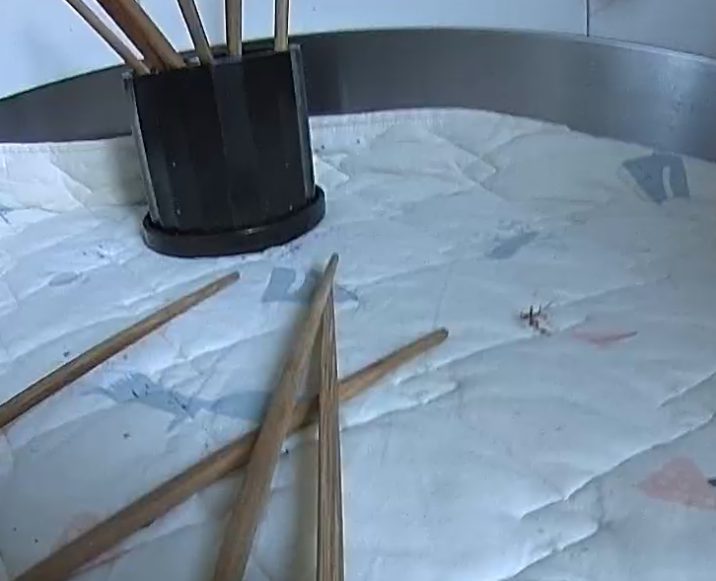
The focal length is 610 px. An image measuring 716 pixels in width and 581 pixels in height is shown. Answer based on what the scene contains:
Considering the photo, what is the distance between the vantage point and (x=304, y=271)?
1.004 ft

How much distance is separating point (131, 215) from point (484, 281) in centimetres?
26.6

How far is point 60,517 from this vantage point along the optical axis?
0.161 meters

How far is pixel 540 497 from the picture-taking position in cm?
16.0

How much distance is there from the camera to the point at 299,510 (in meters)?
0.160

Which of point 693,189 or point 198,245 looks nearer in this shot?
point 198,245

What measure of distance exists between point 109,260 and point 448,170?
22.8 centimetres

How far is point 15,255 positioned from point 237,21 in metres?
0.235

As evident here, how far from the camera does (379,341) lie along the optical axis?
0.787 ft

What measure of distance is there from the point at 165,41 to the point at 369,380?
20.8 centimetres

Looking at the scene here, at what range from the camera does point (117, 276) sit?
0.327 metres

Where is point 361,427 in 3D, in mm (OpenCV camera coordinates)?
(1, 44, 193)

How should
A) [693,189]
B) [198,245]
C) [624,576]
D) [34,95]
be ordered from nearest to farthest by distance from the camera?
[624,576]
[198,245]
[693,189]
[34,95]

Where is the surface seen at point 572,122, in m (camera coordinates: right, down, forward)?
(0.152, -0.128, 0.409)

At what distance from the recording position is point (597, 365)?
22.0cm

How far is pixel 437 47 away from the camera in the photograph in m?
0.403

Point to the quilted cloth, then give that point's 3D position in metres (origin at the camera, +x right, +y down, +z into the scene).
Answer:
[667, 488], at (0.094, 0.053, 0.158)
